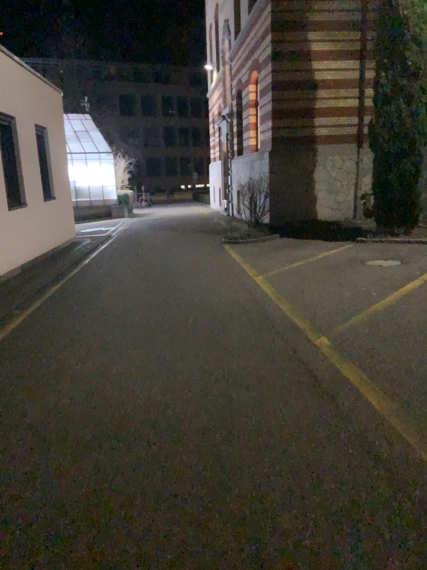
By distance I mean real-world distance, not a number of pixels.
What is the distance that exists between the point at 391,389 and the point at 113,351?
2469 millimetres

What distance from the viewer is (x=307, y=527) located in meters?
2.06

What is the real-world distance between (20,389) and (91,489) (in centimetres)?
159

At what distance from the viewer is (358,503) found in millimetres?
2201

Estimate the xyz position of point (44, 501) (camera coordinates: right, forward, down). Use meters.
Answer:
(-0.84, 2.35, 1.11)

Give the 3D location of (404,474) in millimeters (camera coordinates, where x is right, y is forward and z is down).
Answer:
(975, 2385, 990)

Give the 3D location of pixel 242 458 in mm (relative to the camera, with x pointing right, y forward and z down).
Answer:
(165, 2607, 996)

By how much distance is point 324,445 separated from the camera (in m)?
2.69

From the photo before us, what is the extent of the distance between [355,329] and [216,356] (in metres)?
1.45

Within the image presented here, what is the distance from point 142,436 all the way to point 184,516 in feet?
2.63

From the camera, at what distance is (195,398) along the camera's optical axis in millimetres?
3395

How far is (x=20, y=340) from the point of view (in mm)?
4930

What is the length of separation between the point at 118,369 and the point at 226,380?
0.98 metres

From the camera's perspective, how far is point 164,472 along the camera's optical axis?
2.53m

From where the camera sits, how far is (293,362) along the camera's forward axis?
393 cm

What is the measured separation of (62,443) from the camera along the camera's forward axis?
288 cm

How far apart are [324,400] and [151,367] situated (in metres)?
1.52

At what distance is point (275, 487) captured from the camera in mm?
2346
